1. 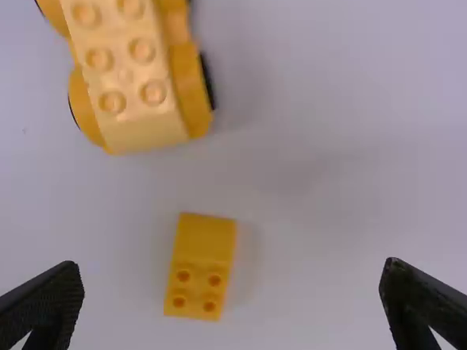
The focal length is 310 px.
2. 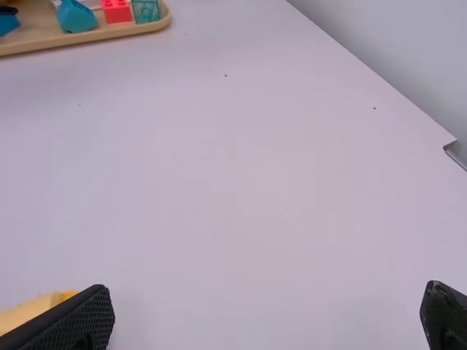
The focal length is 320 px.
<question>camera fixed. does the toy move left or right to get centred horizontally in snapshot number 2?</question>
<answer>right</answer>
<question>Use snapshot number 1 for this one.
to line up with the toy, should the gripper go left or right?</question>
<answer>left</answer>
